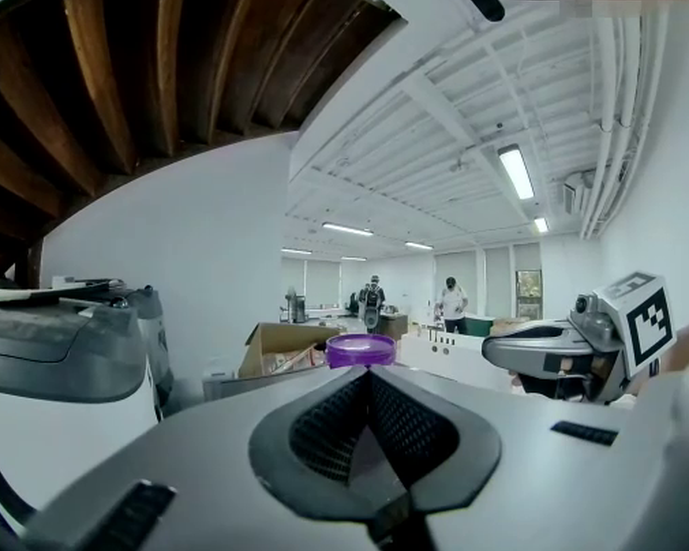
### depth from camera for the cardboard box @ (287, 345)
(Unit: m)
Approx. 1.153 m

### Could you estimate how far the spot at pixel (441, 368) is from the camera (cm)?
Approx. 287.1 cm

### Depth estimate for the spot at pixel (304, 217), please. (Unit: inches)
Approx. 161.8 in

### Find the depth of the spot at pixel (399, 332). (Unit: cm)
Approx. 446.3 cm

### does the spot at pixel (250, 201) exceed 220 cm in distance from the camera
Nope

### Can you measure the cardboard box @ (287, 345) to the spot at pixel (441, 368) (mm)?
Approx. 2734 mm

